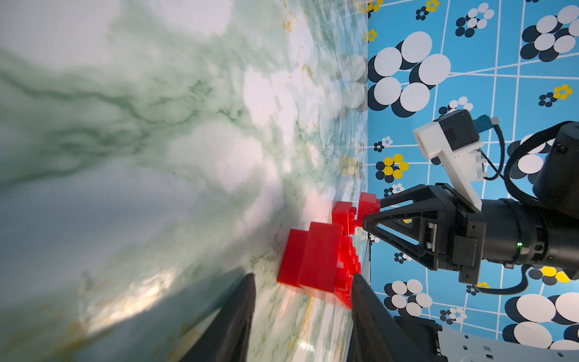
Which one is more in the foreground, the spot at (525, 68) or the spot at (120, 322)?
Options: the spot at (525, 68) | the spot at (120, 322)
the spot at (120, 322)
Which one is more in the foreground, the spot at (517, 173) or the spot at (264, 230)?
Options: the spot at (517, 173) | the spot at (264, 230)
the spot at (264, 230)
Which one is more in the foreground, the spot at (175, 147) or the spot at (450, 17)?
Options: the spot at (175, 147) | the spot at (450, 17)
the spot at (175, 147)
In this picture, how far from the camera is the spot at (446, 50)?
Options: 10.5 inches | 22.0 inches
22.0 inches
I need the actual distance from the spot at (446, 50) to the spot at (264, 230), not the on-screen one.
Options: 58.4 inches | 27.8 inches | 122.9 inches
27.8 inches
